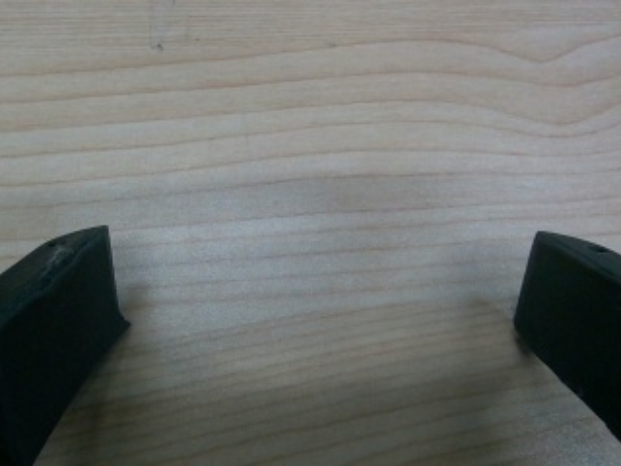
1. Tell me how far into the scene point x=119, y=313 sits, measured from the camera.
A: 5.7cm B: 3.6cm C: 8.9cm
C: 8.9cm
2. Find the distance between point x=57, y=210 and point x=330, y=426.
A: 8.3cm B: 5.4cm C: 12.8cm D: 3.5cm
A: 8.3cm
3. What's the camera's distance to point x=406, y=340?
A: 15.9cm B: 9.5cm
B: 9.5cm
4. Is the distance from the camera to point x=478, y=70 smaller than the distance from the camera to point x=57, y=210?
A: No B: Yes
A: No
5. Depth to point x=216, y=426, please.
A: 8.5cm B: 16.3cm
A: 8.5cm
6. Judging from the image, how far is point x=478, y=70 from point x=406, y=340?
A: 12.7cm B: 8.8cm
B: 8.8cm
